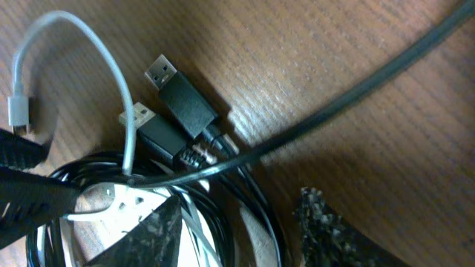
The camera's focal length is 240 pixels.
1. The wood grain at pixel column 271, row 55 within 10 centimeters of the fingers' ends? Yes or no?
yes
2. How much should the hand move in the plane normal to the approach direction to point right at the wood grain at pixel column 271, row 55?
1.4 centimeters right, then 5.9 centimeters up
